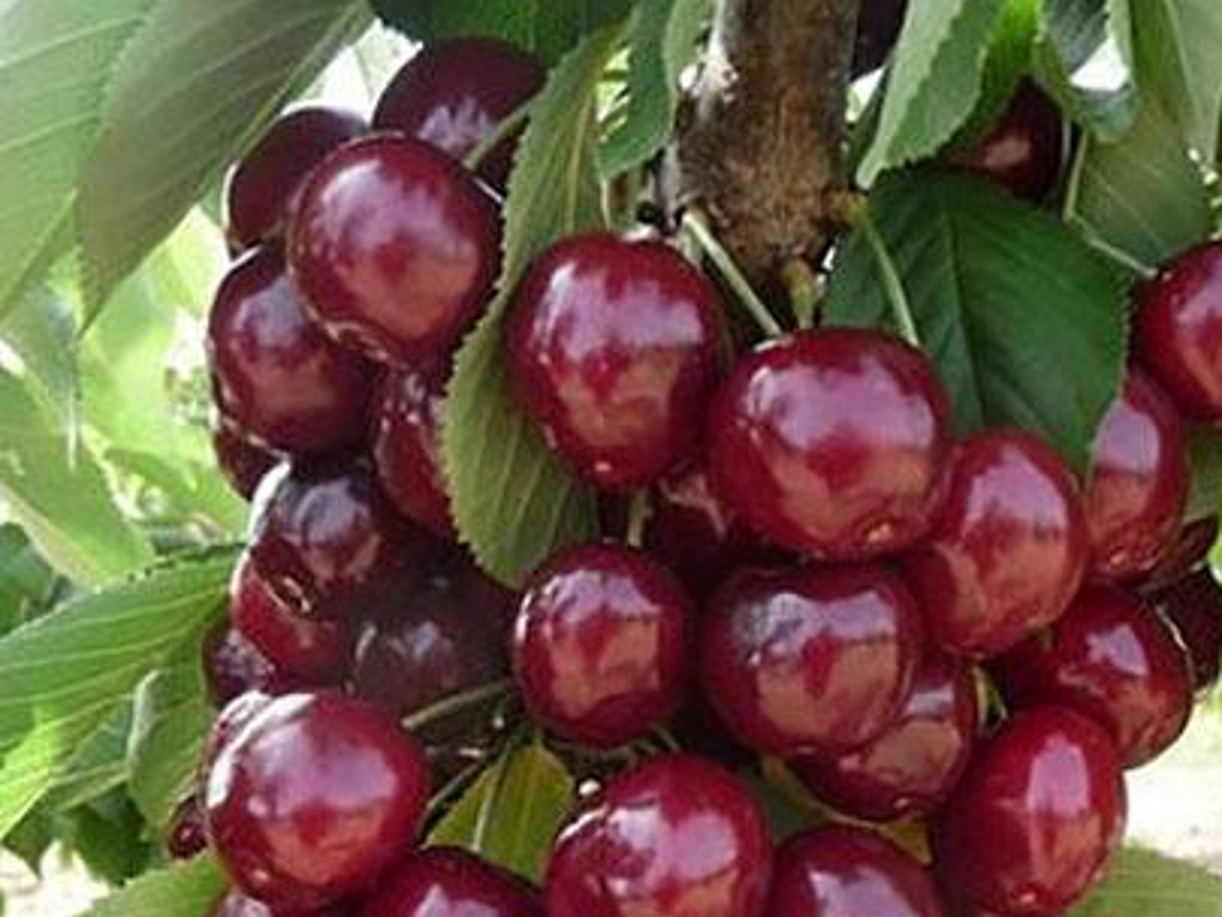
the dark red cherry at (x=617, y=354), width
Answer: It measures about 2.7 cm.
